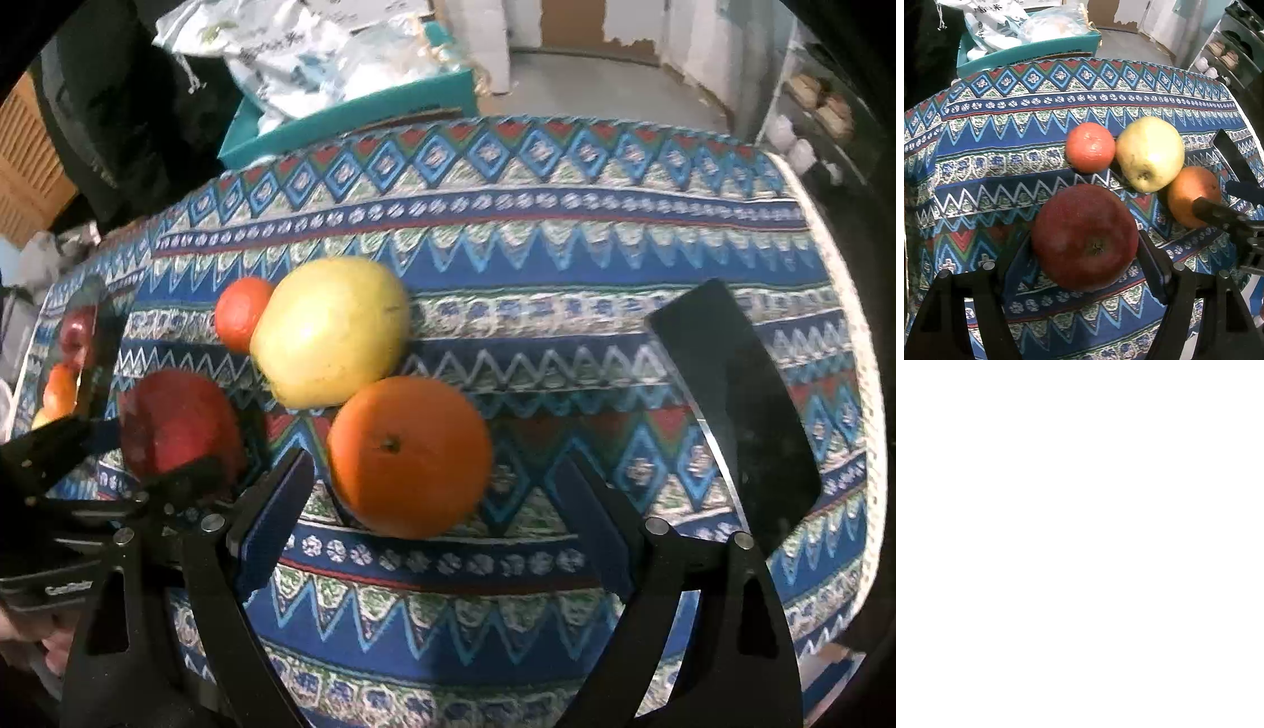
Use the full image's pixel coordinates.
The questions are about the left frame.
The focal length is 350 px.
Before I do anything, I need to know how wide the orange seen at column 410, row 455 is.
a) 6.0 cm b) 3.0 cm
a
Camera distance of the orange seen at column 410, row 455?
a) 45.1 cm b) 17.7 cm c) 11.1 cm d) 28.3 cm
c
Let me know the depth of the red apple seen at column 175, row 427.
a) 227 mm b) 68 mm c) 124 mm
c
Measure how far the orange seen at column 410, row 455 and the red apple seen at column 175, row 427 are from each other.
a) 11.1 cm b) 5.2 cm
a
